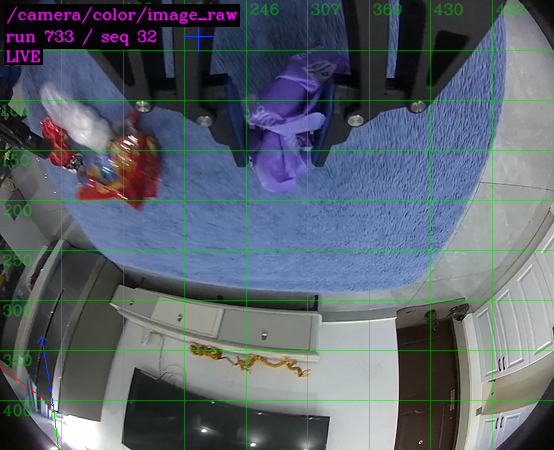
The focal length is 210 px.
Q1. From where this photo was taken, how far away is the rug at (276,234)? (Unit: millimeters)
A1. 214 millimeters

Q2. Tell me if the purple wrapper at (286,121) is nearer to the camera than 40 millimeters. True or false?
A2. false

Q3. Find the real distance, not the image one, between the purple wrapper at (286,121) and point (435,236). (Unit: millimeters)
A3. 214 millimeters

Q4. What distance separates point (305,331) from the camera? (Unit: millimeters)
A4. 1127 millimeters

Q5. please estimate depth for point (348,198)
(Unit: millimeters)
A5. 173 millimeters

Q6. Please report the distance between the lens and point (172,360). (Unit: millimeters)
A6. 1281 millimeters

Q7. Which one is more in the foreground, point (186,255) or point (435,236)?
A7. point (435,236)

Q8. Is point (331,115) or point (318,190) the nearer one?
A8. point (331,115)

